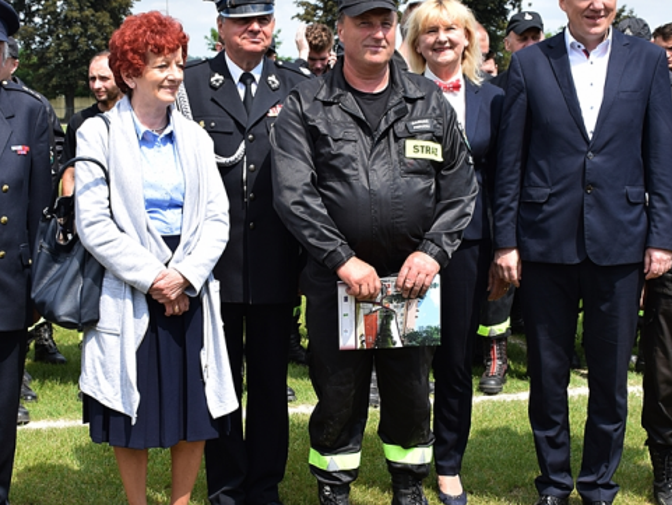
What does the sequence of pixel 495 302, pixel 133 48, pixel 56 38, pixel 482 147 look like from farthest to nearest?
1. pixel 56 38
2. pixel 495 302
3. pixel 482 147
4. pixel 133 48

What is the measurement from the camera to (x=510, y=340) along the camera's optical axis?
349 inches

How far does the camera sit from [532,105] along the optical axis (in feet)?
14.1

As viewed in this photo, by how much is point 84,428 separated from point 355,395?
8.99ft

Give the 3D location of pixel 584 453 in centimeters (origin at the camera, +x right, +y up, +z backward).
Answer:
(127, -103, -452)

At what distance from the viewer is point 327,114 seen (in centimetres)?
388

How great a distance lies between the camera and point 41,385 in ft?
23.7

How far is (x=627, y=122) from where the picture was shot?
4166 millimetres

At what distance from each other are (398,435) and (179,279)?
4.20 feet

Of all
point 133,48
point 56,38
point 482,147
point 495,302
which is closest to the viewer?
point 133,48

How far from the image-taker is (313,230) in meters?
3.78

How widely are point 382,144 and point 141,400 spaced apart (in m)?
1.52

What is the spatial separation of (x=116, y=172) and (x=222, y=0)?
1060mm

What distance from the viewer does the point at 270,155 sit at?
422 centimetres

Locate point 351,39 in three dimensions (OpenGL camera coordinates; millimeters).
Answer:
(67, 930, -3878)

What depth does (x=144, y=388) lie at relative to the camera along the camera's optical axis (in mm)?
3794

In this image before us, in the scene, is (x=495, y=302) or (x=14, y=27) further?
(x=495, y=302)

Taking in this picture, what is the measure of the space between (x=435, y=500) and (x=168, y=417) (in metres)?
1.71

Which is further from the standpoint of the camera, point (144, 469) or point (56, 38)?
point (56, 38)

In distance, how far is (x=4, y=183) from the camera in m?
3.97

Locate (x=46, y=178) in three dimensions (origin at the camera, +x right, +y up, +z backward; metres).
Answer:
(-1.37, 0.35, -4.19)

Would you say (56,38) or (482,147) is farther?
(56,38)

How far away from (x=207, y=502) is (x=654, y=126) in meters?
2.98
